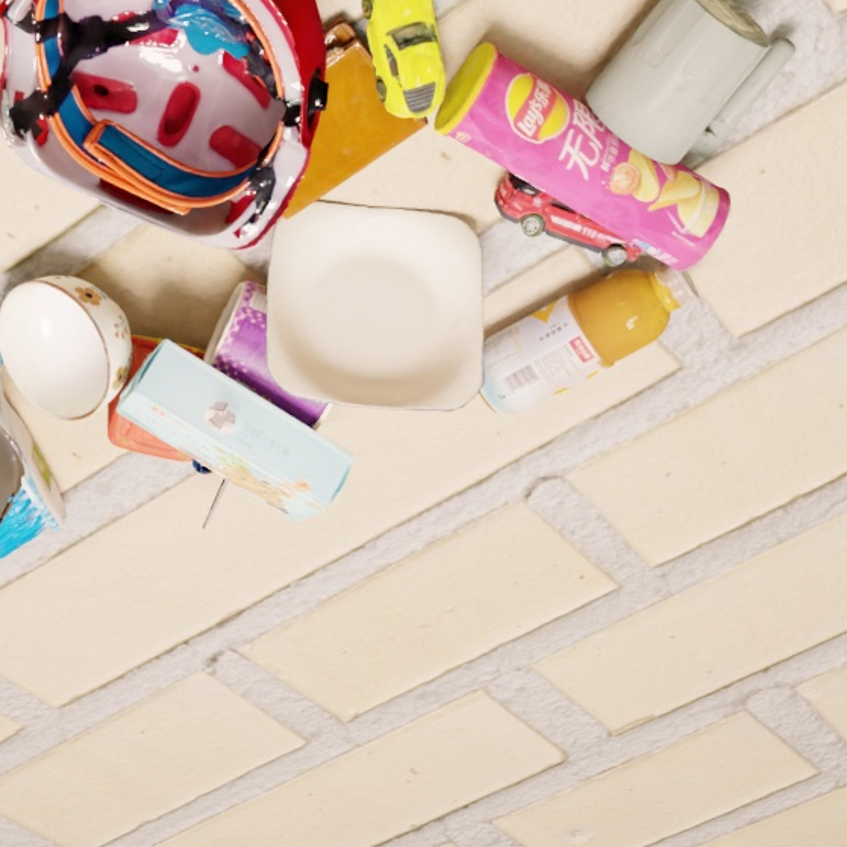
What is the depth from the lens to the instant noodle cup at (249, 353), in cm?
108.9
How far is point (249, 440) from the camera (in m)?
1.028
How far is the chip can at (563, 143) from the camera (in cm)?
98.6
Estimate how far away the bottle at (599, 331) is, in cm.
111.6
